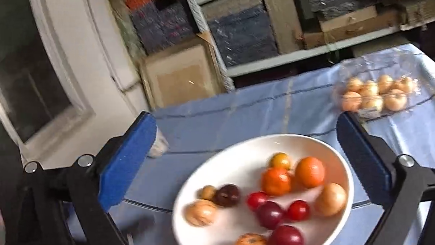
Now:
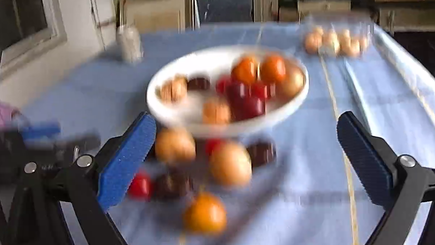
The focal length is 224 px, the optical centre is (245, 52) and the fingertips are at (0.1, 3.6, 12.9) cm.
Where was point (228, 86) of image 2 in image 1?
[260, 204]
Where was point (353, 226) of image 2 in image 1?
out of view
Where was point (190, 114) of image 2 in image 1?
out of view
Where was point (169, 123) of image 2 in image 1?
out of view
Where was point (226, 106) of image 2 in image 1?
[258, 244]
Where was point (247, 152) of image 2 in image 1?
out of view
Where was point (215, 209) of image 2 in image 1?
out of view
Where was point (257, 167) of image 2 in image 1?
out of view
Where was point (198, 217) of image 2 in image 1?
out of view
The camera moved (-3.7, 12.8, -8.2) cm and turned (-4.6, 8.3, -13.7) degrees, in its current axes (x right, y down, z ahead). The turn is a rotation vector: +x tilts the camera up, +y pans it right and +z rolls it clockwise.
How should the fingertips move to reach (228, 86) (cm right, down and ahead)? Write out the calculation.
Same point in image 1: (260, 204)
Lens distortion: too large to triangulate
Depth ≈ 32.4 cm
Right of the camera = (x − centre x) × depth / focal length = (228 − 245) × 32.4 / 224 = -2.5 cm
Down from the camera = (y − centre y) × depth / focal length = (86 − 52) × 32.4 / 224 = 4.9 cm
From the fingertips = (right, down, depth) − fingertips = (-2.5, 4.9, 32.4) − (0.1, 3.6, 12.9) = (-2.6, 1.3, 19.5) cm
Between the fingers? no
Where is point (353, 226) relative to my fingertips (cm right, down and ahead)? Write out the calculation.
Same point in image 1: out of view, so can't triangulate
Depth ≈ 13.9 cm
Right of the camera ≈ 9.9 cm
Down from the camera ≈ 16.0 cm
From the fingertips = (right, down, depth) − fingertips = (9.9, 16.0, 13.9) − (0.1, 3.6, 12.9) = (9.8, 12.4, 1.0) cm
Between the fingers? no
